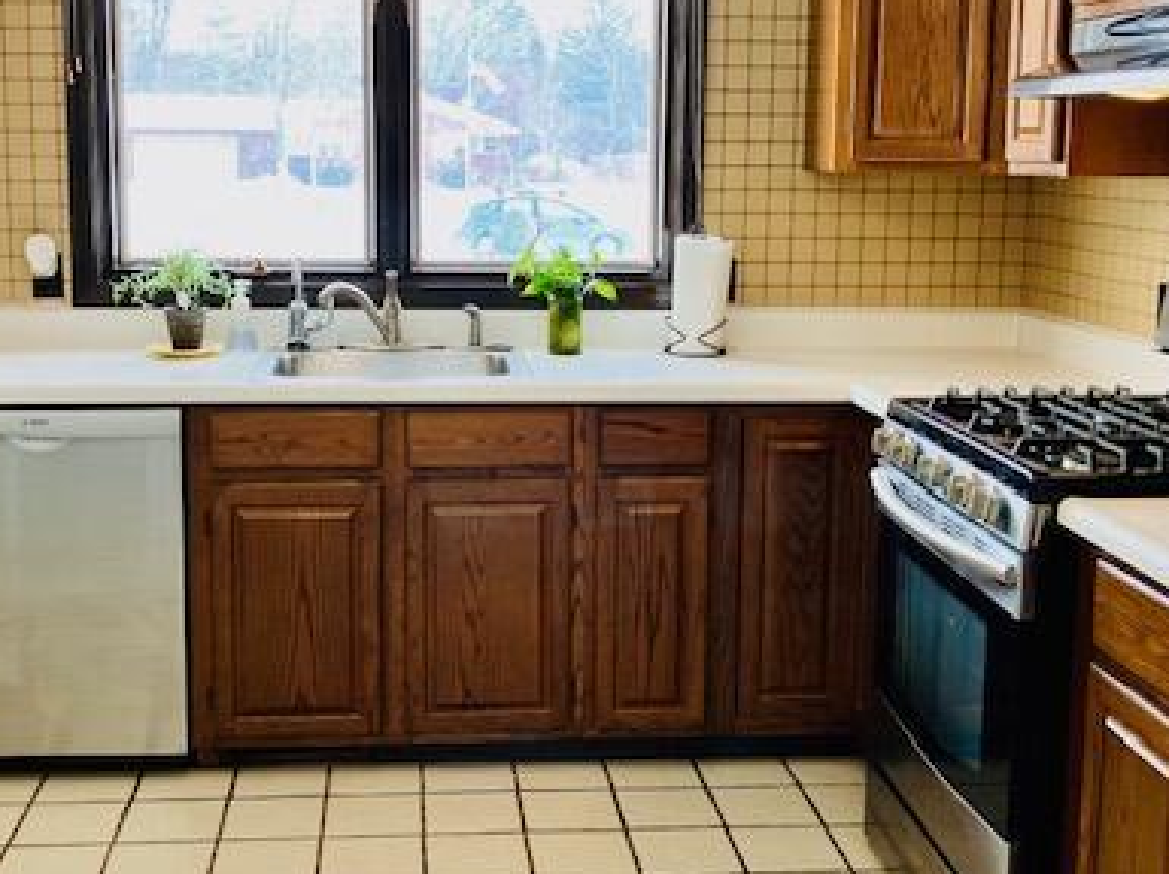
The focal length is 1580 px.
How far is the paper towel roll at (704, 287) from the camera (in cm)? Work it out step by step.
Edge pixels: (705, 233), (696, 357)
Actual size ~ 31.0 cm
Apparent size = sqrt((705 - 696)**2 + (357 - 233)**2) = 124 px
Distance = focal length * actual size / apparent size = 1580 * 31.0 / 124 = 395.0 cm
